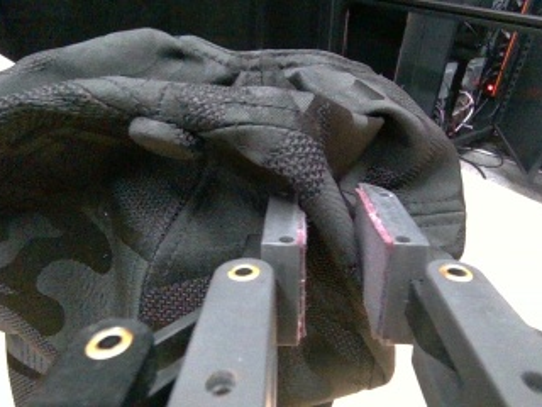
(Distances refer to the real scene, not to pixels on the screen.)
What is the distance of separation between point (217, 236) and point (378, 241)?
1.81 inches

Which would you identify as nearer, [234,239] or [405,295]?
[405,295]

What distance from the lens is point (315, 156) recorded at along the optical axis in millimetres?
95

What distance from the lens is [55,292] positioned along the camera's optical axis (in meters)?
0.11

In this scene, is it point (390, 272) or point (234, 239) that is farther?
point (234, 239)

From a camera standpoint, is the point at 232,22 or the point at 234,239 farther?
the point at 232,22

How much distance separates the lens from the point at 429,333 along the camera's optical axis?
2.57 inches

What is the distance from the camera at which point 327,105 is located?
0.10 metres

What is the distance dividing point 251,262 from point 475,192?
0.47 meters

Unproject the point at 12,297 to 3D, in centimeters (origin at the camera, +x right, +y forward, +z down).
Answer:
(-7.1, 10.7, 2.6)

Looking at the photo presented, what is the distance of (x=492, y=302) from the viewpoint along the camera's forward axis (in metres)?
0.06

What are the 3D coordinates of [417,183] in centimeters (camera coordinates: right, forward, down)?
(5.1, 12.3, -0.7)

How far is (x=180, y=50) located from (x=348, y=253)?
10.1 centimetres

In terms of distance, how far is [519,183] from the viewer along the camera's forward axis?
1504 mm

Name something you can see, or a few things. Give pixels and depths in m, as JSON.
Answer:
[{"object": "cap", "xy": [170, 153], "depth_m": 0.099}]

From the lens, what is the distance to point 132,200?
113mm

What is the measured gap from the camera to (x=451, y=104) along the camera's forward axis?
5.146ft

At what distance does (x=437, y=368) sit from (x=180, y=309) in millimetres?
68
